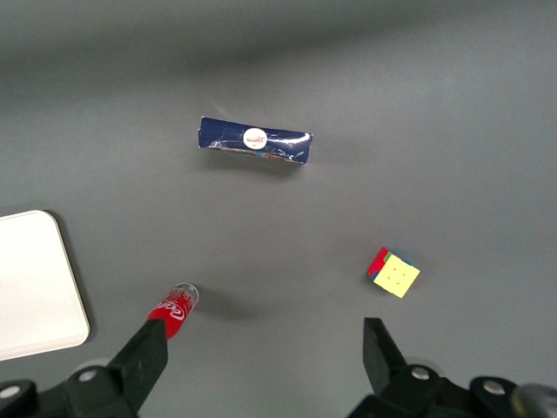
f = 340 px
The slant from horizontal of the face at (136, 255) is 0°.
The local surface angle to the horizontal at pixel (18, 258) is 0°.
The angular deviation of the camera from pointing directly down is 9°.
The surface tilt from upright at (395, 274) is 87°.
